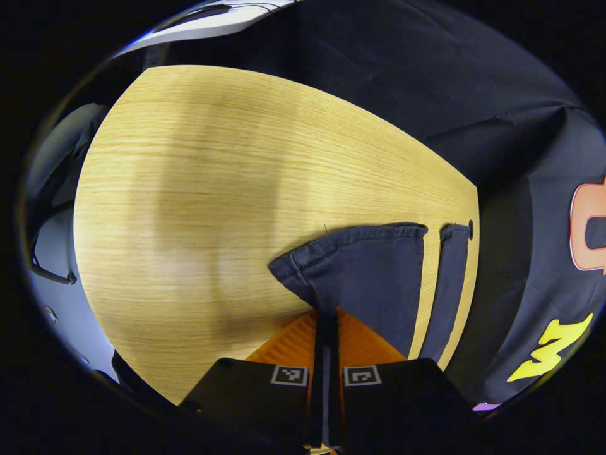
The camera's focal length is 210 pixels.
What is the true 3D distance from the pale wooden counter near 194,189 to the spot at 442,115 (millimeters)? Around 647 millimeters, point to point.
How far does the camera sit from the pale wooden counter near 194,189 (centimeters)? Maybe 10.1 centimeters.
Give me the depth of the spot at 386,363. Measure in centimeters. Maybe 6.7 centimeters.
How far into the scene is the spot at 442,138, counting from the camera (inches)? Its depth is about 18.3 inches.
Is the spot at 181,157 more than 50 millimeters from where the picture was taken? Yep
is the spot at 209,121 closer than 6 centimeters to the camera Nope
